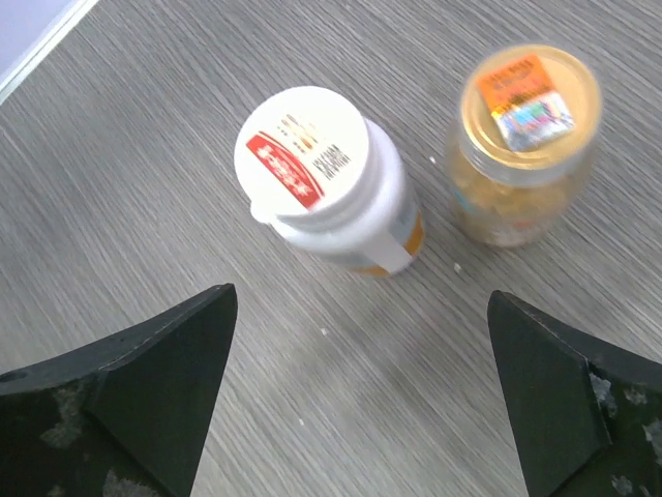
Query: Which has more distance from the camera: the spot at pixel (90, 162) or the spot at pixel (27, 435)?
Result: I think the spot at pixel (90, 162).
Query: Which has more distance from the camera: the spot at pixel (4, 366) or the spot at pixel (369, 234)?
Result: I think the spot at pixel (4, 366).
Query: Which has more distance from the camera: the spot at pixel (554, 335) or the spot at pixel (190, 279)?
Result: I think the spot at pixel (190, 279).
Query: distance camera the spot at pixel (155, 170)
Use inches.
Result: About 10.7 inches.
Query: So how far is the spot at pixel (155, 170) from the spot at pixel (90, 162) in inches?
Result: It comes to 1.9 inches.
